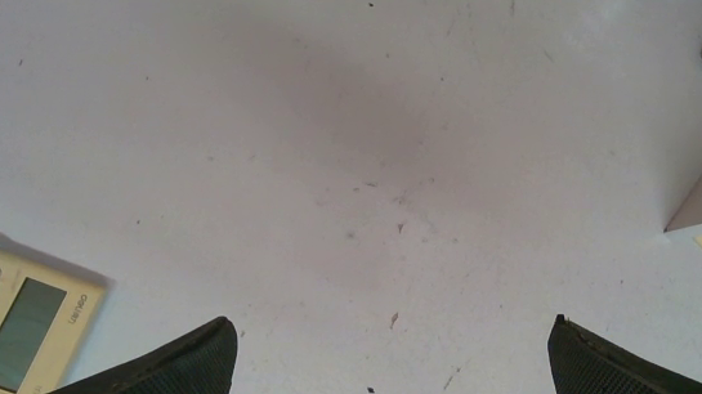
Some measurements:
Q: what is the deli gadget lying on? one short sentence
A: the deli gadget is lying on a whitish, speckled surface.
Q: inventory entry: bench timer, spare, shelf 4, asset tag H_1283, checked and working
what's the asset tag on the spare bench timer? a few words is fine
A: asset tag H_1283
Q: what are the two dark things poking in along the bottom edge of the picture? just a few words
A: black ridged gripper fingers
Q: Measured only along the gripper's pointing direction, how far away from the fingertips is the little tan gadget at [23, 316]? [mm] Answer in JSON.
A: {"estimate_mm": 77}
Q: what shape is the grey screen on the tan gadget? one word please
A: rectangular
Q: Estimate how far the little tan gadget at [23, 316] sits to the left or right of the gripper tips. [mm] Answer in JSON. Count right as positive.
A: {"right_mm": -205}
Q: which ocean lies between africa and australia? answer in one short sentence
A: the indian ocean lies between africa and australia.
